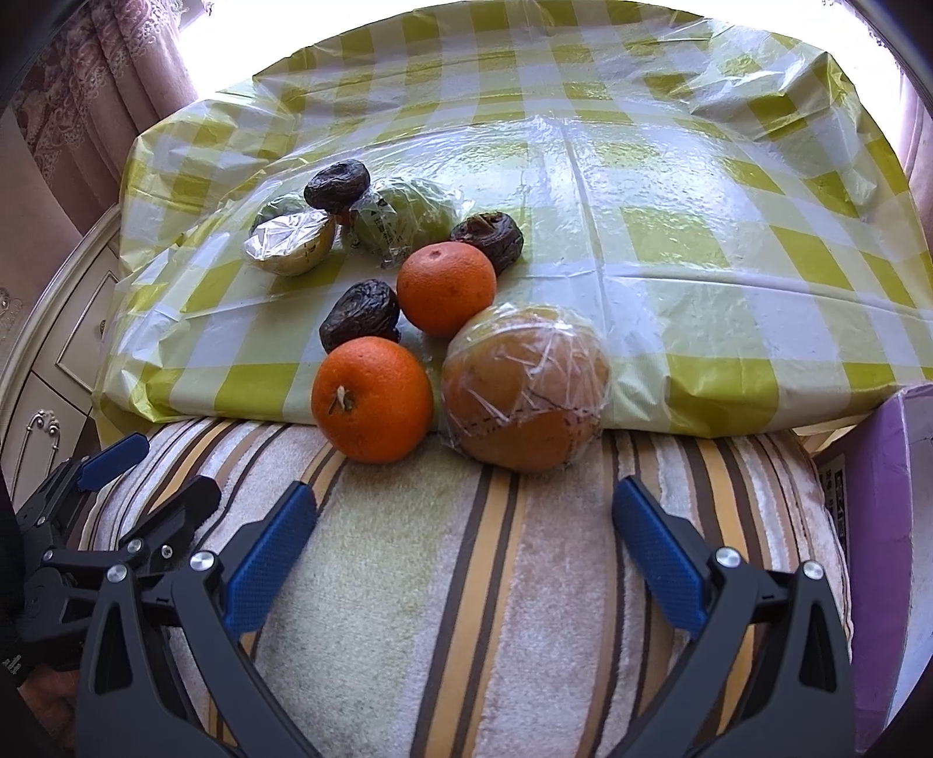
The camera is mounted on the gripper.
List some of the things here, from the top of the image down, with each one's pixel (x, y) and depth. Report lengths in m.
dark dried fruit: [334, 189]; 0.173 m
plastic-wrapped green vegetable: [292, 203]; 0.218 m
plastic-wrapped green vegetable: [397, 217]; 0.171 m
dark dried fruit: [496, 234]; 0.158 m
foil-wrapped yellow fruit: [291, 245]; 0.178 m
dark dried fruit: [370, 307]; 0.139 m
foil-wrapped yellow fruit: [524, 389]; 0.105 m
striped cushion: [439, 602]; 0.088 m

